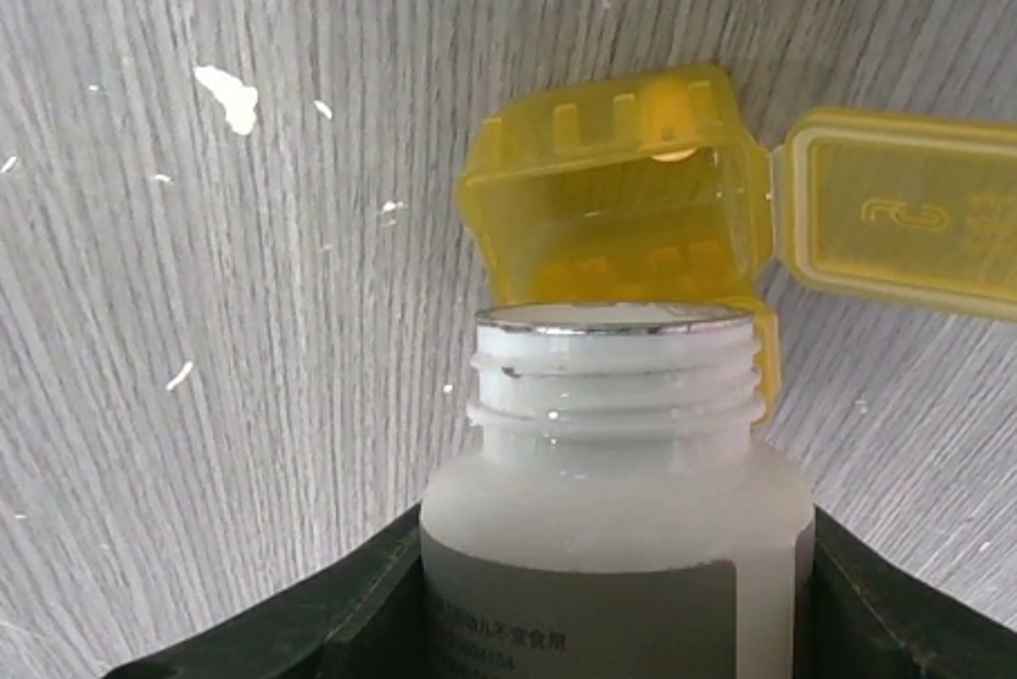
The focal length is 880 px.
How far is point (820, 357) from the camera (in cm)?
17.4
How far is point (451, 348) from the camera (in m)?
0.17
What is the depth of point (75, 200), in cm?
13.6
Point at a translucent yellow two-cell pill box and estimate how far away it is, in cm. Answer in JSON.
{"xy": [612, 189], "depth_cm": 12.0}
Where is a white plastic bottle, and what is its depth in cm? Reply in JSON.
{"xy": [617, 547], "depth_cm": 9.1}
